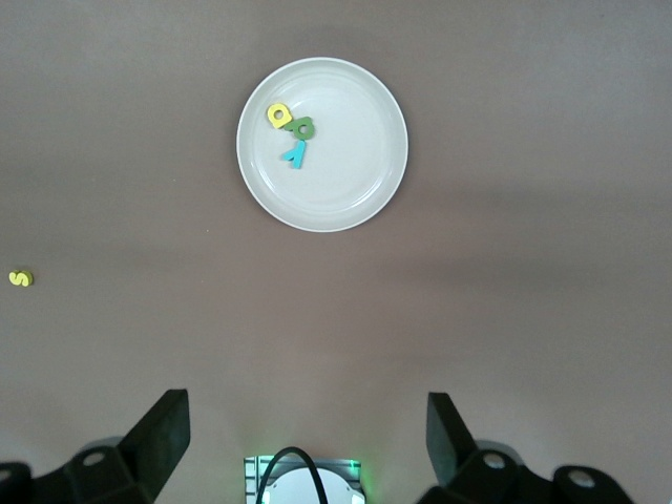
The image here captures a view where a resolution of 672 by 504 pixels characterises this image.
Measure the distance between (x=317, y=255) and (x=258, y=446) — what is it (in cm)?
36.1

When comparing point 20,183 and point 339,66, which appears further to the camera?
point 20,183

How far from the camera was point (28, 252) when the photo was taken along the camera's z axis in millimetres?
540

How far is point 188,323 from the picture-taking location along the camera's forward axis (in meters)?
0.58

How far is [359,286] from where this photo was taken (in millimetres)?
562

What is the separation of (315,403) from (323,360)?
0.08 metres

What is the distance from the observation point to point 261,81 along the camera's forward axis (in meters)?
0.47

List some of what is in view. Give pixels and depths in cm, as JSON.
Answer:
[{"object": "beige plate", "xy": [357, 179], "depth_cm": 50.1}]

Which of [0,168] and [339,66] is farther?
[0,168]

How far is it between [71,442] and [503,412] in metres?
0.71

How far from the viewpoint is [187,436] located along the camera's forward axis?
15.2 centimetres

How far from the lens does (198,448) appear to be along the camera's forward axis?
2.216 feet

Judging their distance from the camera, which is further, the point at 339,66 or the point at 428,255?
the point at 428,255

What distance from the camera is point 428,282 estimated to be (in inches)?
22.07

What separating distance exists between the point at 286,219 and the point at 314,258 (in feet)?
0.23

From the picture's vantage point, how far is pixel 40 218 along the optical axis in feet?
1.71

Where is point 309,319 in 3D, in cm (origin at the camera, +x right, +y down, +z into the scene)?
(-4.2, 9.4, 58.2)

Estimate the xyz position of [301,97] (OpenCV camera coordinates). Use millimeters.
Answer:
(-42, -180, 465)
